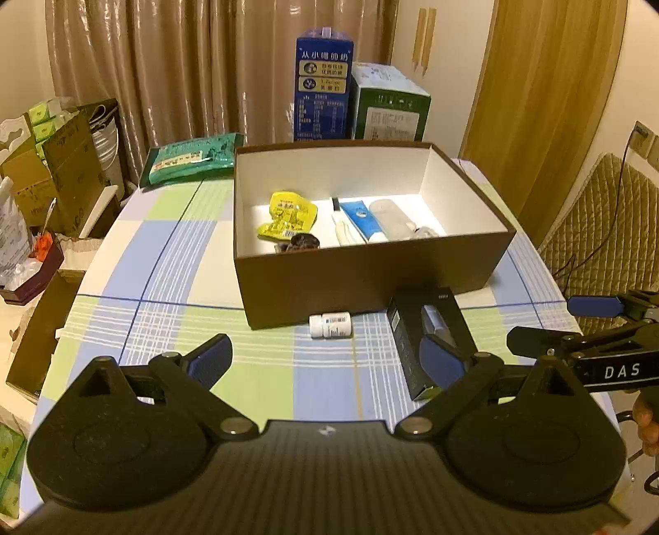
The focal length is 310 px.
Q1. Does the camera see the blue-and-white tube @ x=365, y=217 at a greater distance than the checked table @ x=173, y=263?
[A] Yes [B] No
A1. [A]

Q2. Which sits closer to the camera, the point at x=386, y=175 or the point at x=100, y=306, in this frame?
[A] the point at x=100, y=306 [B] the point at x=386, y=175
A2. [A]

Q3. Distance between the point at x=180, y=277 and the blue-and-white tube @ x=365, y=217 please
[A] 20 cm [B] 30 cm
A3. [B]

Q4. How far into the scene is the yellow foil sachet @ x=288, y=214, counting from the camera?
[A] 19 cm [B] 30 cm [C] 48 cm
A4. [C]

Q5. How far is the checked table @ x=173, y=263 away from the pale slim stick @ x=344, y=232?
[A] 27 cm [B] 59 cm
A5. [A]

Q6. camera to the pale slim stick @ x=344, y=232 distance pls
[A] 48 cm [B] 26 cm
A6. [A]

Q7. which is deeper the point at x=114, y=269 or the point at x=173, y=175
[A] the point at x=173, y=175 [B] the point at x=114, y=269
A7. [A]

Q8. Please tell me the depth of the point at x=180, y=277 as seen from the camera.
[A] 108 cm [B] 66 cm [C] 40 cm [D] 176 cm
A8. [C]

